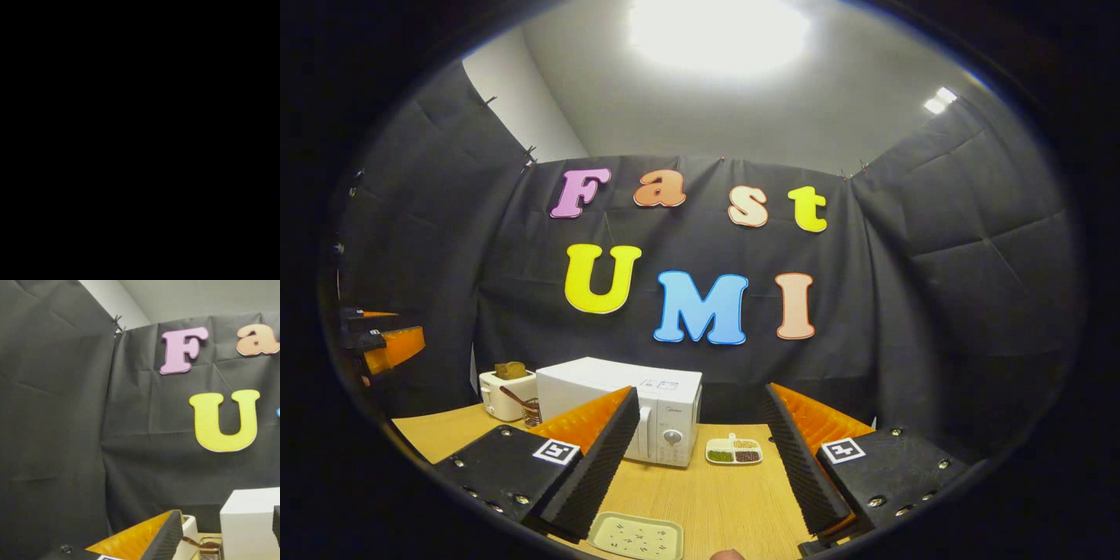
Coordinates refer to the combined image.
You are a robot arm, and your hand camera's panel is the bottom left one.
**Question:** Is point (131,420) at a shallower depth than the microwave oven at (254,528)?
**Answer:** no

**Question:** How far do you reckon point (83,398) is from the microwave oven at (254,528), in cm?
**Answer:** ~98.3 centimeters

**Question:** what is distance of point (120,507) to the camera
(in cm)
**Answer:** The depth is 100.8 centimeters.

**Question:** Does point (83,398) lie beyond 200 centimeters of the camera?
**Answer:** no

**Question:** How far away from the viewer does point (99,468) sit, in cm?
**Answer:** Close to 104.4 centimeters.

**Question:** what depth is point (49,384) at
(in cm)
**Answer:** 89.5 centimeters or so.

